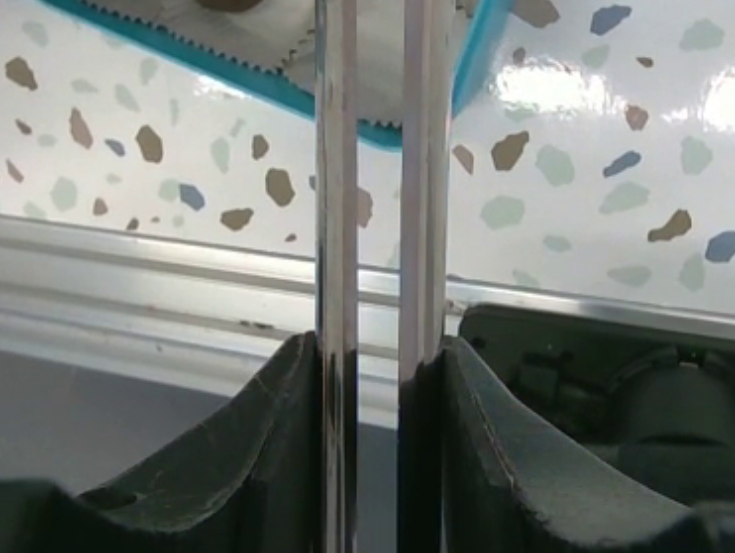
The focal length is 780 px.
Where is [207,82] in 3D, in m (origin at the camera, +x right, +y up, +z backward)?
(-0.074, 0.090, -0.360)

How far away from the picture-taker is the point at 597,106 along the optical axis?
0.307m

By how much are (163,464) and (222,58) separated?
259mm

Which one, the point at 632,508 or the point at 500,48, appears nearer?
the point at 632,508

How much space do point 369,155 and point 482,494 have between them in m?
0.279

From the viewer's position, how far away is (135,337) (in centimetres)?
44.0

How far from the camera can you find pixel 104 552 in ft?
0.141

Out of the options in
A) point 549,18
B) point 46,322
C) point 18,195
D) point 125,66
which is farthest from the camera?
point 46,322

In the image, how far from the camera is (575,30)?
298 millimetres

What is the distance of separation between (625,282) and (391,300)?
107mm

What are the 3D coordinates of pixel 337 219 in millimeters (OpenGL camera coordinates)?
(-5, 10, -134)

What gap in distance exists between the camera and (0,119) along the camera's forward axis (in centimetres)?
40.9

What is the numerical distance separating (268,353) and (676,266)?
20.7cm

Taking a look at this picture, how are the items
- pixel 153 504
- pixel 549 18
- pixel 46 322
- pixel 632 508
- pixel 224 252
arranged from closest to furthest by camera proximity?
pixel 632 508 → pixel 153 504 → pixel 549 18 → pixel 224 252 → pixel 46 322

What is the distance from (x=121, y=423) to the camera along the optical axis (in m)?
0.473

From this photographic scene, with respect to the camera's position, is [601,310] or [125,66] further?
[125,66]

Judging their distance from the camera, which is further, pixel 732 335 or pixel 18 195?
pixel 18 195

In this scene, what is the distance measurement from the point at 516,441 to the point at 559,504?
0.073 ft

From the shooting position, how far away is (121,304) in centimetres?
43.3

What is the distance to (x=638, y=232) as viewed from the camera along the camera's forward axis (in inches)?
12.72

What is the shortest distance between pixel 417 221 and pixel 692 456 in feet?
0.497

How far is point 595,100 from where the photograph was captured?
30.6cm

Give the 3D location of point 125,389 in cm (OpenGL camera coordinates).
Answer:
(-14.1, -6.6, -46.0)
